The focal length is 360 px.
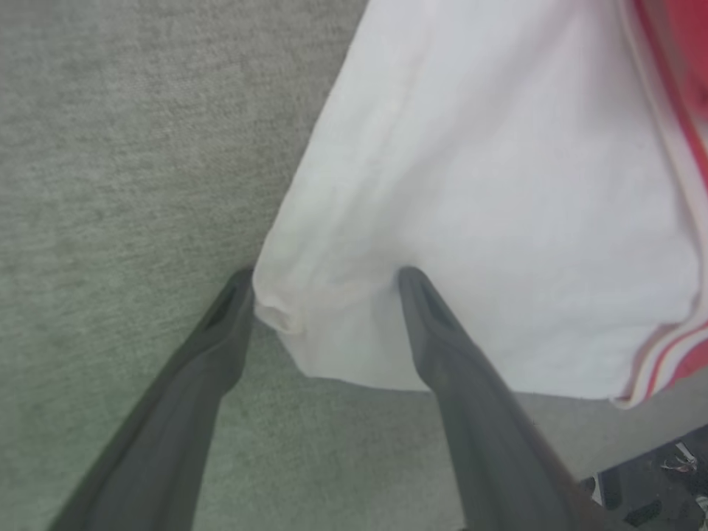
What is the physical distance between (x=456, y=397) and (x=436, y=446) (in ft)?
0.195

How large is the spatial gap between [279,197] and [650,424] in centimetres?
17.2

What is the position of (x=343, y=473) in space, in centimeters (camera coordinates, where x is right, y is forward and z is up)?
(-0.4, 11.4, -6.5)

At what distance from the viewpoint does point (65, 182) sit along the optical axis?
0.261 feet

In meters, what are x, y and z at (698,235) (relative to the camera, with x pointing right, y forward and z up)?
(0.121, 0.125, 0.010)

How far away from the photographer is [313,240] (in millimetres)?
95

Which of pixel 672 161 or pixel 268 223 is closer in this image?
pixel 268 223

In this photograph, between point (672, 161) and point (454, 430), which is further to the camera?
point (672, 161)

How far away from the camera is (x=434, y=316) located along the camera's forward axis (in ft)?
0.281

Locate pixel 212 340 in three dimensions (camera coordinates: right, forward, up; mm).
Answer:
(-30, 75, -16)

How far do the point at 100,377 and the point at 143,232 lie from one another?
4.0cm

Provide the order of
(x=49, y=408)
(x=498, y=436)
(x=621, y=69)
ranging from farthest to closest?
(x=621, y=69) > (x=49, y=408) > (x=498, y=436)

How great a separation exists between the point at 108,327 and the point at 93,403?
21 mm

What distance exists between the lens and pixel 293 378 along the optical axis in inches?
4.07

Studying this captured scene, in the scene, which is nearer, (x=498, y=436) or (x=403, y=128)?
(x=498, y=436)

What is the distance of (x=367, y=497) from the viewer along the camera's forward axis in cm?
11.8

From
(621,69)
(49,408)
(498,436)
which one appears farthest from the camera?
(621,69)

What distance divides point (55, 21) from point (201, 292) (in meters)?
0.070

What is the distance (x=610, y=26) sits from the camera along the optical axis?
10.3cm

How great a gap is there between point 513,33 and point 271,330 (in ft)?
0.339

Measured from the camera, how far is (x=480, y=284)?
0.112 m

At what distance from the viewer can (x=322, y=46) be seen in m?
0.086

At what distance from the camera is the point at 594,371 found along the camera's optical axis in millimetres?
132
